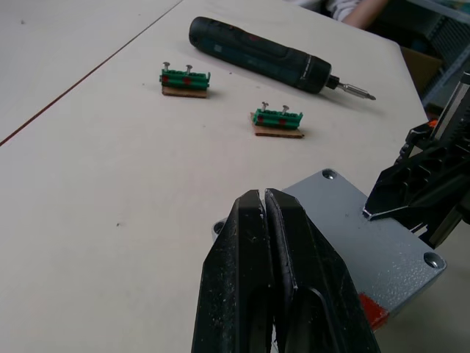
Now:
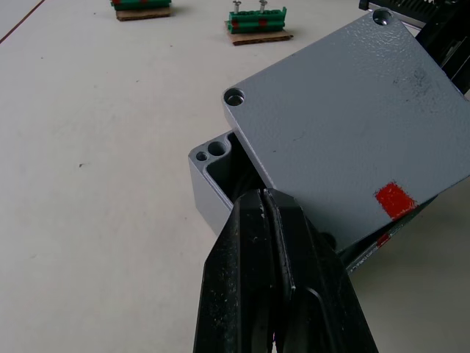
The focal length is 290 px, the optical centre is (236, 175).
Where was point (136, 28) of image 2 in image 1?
[176, 104]
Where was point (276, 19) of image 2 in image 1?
[293, 121]
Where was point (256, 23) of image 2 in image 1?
[277, 121]
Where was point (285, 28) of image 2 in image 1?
[299, 128]
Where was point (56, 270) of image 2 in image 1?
[86, 320]
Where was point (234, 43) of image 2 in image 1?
[256, 133]
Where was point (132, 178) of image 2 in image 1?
[158, 244]
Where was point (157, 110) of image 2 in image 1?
[186, 185]
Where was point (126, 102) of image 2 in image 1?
[161, 173]
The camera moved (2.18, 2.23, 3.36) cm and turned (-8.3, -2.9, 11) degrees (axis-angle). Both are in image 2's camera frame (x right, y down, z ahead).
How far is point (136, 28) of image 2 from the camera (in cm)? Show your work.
In image 1: (176, 104)
Lens distortion: small
Corrected for the turn = (176, 104) rotated by (8.3, 2.9, -11) degrees = (172, 71)
Disparity in y = 71 - 28 = 43 px
Pixels from centre = 71 - 175 = -104 px
Depth = (focal length × move down - pixels from centre × move ahead) / disparity = (290 × 2.23 - (-104) × 3.36) / 43 = (646.7 - (-349.44)) / 43 = 996.14 / 43 = 23.2 cm
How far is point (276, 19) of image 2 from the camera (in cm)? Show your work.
In image 1: (293, 121)
Lens distortion: small
Corrected for the turn = (293, 121) rotated by (8.3, 2.9, -11) degrees = (295, 63)
Disparity in y = 63 - 19 = 44 px
Pixels from centre = 63 - 175 = -112 px
Depth = (focal length × move down - pixels from centre × move ahead) / disparity = (290 × 2.23 - (-112) × 3.36) / 44 = (646.7 - (-376.32)) / 44 = 1023.02 / 44 = 23.3 cm
